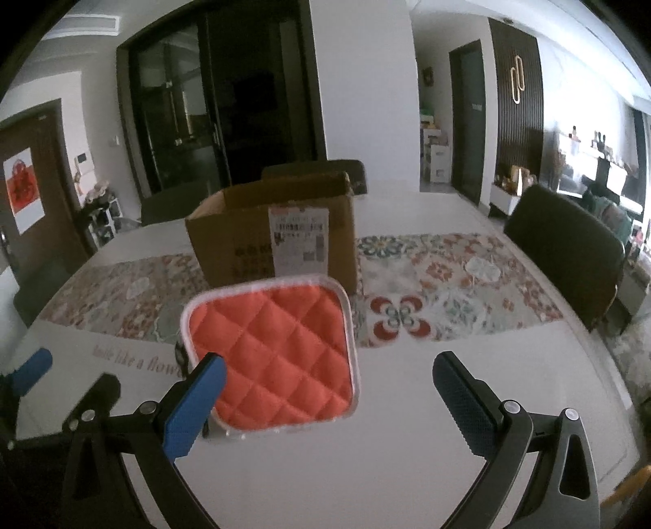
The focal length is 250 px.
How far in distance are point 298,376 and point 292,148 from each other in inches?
66.18

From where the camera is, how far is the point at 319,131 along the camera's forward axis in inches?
52.53

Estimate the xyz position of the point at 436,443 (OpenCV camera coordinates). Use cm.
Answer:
(10.3, 15.7, 18.8)

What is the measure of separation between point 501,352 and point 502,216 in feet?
8.190

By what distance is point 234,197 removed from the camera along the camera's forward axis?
1.393ft

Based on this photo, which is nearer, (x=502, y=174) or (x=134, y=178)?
(x=134, y=178)

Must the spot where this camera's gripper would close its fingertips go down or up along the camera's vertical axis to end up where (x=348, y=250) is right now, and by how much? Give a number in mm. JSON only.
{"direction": "up", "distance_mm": 75}

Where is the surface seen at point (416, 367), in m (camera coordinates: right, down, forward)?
(0.100, 0.101, 0.265)

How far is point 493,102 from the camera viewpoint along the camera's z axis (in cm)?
164.9

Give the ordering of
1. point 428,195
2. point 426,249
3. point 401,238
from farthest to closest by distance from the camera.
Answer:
point 428,195
point 401,238
point 426,249

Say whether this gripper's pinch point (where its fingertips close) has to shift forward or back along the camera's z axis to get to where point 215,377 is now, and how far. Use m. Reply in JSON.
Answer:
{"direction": "back", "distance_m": 0.036}

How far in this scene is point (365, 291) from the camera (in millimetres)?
383

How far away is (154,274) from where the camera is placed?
1.642ft

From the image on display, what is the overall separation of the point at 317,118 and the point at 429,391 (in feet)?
4.993

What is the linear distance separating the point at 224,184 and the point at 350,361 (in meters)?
1.814

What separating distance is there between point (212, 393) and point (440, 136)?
4101 millimetres

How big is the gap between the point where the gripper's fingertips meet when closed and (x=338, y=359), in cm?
9.8

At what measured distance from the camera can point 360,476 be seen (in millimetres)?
174

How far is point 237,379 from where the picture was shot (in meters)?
0.199

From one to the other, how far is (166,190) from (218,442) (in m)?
0.987

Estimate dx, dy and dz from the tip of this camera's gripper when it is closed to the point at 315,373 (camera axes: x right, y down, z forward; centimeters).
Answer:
(-1.4, 4.8, 8.8)

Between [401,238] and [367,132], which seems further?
[367,132]

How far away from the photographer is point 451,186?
10.622ft

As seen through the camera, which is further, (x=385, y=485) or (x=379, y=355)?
(x=379, y=355)

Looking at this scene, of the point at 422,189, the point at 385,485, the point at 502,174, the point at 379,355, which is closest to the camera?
the point at 385,485

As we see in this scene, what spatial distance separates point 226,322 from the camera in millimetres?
193

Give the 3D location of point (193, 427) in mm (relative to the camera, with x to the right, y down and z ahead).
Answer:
(-49, 53, 70)
